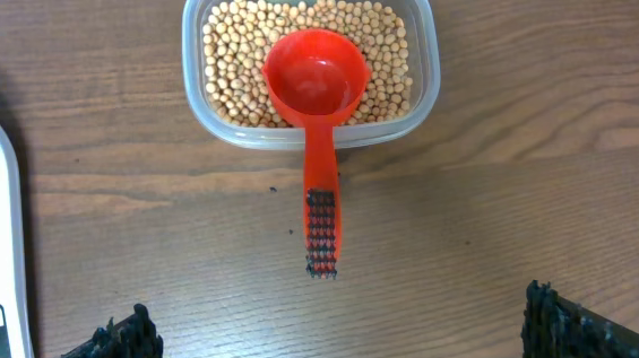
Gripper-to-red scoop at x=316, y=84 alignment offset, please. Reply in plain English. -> Before approaching the red scoop at x=316, y=84, the arm must first move 0.4 inches to the left and 1.6 inches up.
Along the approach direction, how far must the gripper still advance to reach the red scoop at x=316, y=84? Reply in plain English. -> Along where the gripper points, the separation between its tips and the red scoop at x=316, y=84 is 6.9 inches.
